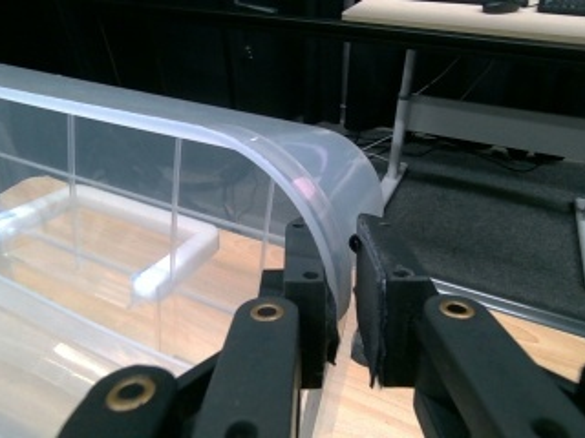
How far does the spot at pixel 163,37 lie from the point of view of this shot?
136 cm

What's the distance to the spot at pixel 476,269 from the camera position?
132 cm

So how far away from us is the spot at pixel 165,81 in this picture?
146 cm

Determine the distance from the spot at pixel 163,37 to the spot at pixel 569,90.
154 cm

